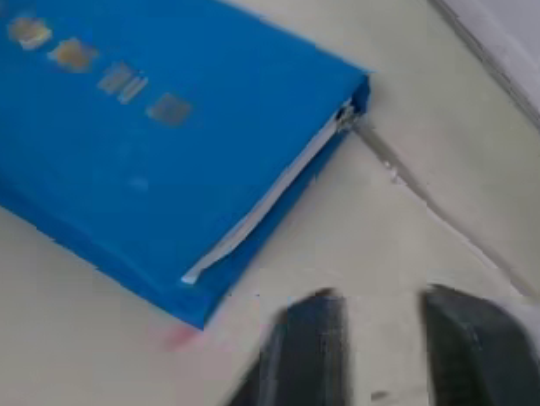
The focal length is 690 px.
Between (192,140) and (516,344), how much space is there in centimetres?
12.3

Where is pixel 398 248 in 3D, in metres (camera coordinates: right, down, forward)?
(0.034, 0.012, 0.181)

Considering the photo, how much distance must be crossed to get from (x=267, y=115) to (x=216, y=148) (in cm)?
1.7

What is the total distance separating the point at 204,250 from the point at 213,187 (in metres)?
0.018

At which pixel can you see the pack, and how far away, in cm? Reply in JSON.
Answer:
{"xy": [53, 77], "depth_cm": 19.6}

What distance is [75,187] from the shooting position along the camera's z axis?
17.4 cm

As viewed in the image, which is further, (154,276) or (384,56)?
(384,56)

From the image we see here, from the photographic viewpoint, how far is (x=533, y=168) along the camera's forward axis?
0.628 ft

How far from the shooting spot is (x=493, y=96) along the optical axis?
20.7cm

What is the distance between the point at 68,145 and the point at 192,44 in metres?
0.048

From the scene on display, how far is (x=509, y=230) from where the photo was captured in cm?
18.1

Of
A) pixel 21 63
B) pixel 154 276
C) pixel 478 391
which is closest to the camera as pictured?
pixel 478 391

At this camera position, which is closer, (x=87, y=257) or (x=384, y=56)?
(x=87, y=257)

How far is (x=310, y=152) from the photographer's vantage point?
0.598 feet

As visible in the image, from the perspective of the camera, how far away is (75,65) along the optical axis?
7.81 inches

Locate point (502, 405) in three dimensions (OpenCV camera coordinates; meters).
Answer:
(0.023, 0.020, 0.064)

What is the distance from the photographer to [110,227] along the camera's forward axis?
0.167 metres

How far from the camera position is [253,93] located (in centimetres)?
19.1
